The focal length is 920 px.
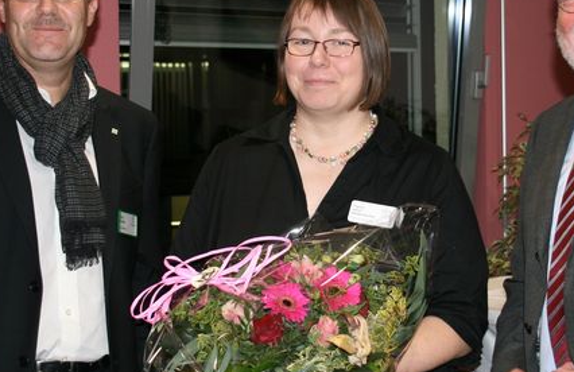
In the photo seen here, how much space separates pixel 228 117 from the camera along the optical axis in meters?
4.63

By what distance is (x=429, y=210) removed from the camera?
2070mm

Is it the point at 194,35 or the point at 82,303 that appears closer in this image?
the point at 82,303

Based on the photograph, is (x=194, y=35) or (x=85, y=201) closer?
(x=85, y=201)

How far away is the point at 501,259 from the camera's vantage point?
4487 millimetres

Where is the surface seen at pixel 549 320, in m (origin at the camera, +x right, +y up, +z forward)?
(0.64, -0.33, 2.20)

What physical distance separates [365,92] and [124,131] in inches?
31.8

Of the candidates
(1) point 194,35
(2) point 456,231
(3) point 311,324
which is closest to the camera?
(3) point 311,324

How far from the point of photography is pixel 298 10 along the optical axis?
2.37 m

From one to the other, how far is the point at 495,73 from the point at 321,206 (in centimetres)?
301

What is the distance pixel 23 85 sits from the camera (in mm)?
2553

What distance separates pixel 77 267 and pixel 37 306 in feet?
0.48

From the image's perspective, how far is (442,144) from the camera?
510 cm

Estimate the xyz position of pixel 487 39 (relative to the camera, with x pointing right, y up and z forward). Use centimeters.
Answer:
(110, 80, 497)

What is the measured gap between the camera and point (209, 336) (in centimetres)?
179

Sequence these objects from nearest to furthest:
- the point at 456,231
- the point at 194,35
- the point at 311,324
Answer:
the point at 311,324, the point at 456,231, the point at 194,35

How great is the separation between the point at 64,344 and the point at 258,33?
8.16ft

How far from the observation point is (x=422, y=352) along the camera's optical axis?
214cm

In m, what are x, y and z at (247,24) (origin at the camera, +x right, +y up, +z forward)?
(-0.20, 0.80, 4.57)

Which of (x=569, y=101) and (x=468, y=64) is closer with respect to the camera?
(x=569, y=101)

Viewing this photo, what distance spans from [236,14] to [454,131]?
1.40 m

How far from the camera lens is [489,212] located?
502 cm

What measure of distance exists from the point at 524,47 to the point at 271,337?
3716 millimetres
